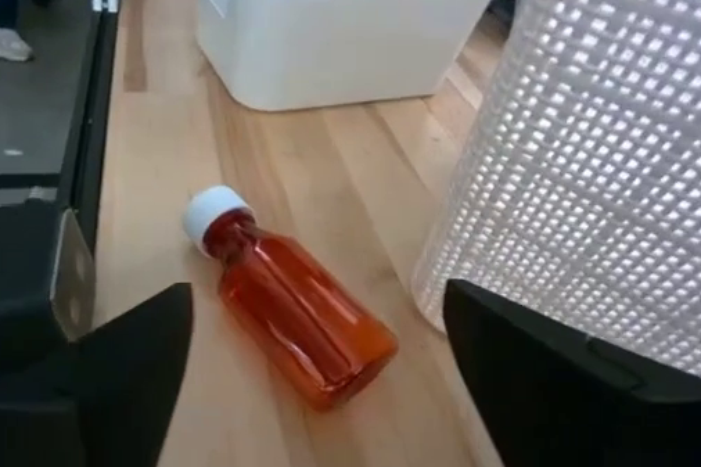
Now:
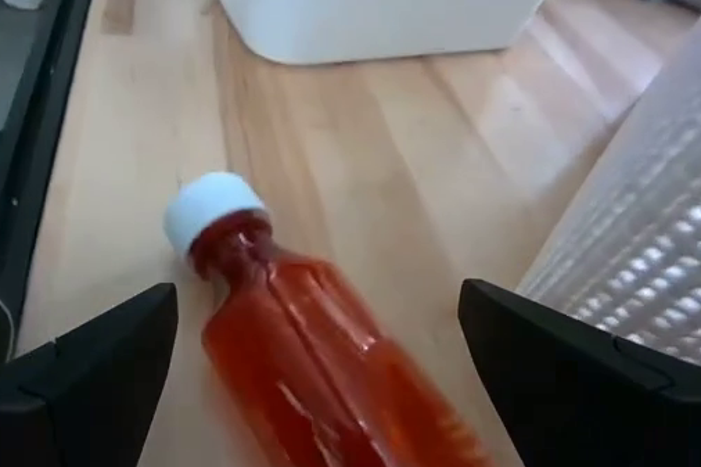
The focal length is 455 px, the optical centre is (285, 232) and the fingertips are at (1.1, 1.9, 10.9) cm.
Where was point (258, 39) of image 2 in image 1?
[242, 93]
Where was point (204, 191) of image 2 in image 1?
[208, 199]
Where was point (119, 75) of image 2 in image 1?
[140, 123]
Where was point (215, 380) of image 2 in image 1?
[226, 315]
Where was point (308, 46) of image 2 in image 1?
[280, 97]
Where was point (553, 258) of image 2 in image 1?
[434, 237]
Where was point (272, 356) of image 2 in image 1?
[261, 294]
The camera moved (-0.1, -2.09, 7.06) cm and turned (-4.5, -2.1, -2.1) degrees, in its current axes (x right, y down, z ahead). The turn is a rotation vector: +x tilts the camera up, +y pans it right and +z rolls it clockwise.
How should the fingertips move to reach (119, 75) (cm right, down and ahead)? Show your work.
Same point in image 1: (140, 123)
Lens distortion: small
Without the rotation = (140, 123) rotated by (4.5, 2.1, 2.1) degrees = (160, 81)
Shift in x = 160 - 119 = 41 px
Pixels from centre = 160 - 285 = -125 px
Depth = (focal length * move right - pixels from centre * move ahead) / shift = (455 * (-0.1) - (-125) * 7.06) / 41 = (-45.5 - (-882.5)) / 41 = 837 / 41 = 20.4 cm
Right of the camera = (x - centre x) * depth / focal length = (119 - 285) * 20.4 / 455 = -7.4 cm
Down from the camera = (y - centre y) * depth / focal length = (75 - 232) * 20.4 / 455 = -7.0 cm
From the fingertips = (right, down, depth) - fingertips = (-7.4, -7.0, 20.4) - (1.1, 1.9, 10.9) = (-8.5, -8.9, 9.5) cm
Would the fingertips close on that exact spot? no
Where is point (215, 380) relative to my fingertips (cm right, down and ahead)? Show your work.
Same point in image 1: (226, 315)
Lens distortion: small
Without the rotation = (226, 315) rotated by (4.5, 2.1, 2.1) degrees = (241, 276)
Shift in y = 276 - 380 = -104 px
Pixels from centre = 276 - 232 = 44 px
Depth = (focal length * move down - pixels from centre * move ahead) / shift = (455 * (-2.09) - 44 * 7.06) / (-104) = (-950.95 - 310.64) / (-104) = -1261.59 / (-104) = 12.1 cm
Right of the camera = (x - centre x) * depth / focal length = (215 - 285) * 12.1 / 455 = -1.9 cm
Down from the camera = (y - centre y) * depth / focal length = (380 - 232) * 12.1 / 455 = 3.9 cm
From the fingertips = (right, down, depth) - fingertips = (-1.9, 3.9, 12.1) - (1.1, 1.9, 10.9) = (-3.0, 2.0, 1.2) cm
Would the fingertips close on that exact spot? no
